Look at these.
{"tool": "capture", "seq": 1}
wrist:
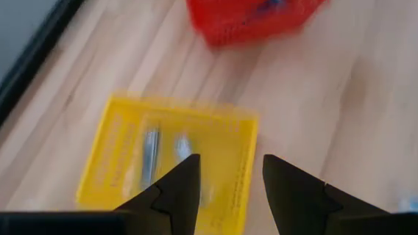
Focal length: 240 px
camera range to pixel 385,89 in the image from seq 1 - 27.2 cm.
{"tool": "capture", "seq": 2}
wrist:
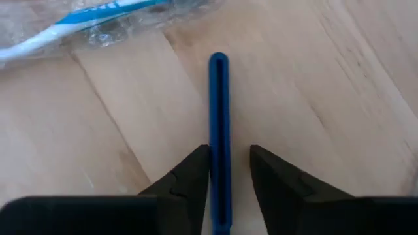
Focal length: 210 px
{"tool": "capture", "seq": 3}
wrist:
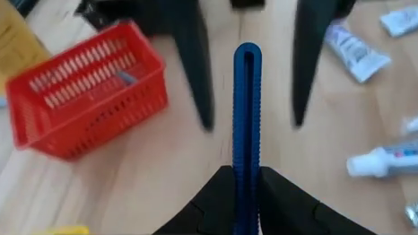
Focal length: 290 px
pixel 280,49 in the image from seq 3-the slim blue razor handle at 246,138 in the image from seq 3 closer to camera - The slim blue razor handle at 246,138 in the image from seq 3.
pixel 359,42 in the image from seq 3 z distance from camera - 29.7 cm.
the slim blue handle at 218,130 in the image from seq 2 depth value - 9.8 cm.
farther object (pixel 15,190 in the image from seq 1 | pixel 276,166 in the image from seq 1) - Pixel 15,190 in the image from seq 1.
